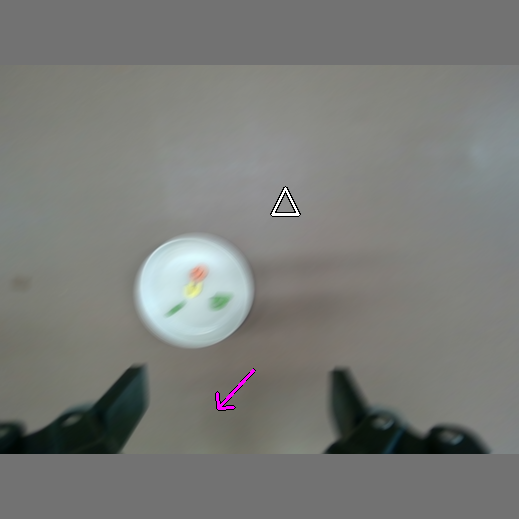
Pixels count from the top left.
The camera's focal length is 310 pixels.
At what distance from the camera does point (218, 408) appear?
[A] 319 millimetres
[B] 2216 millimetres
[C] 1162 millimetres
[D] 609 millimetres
D
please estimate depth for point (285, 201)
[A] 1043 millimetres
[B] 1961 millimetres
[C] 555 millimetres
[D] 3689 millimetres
C
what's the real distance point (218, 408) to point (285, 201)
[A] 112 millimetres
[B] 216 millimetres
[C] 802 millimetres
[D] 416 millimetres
D
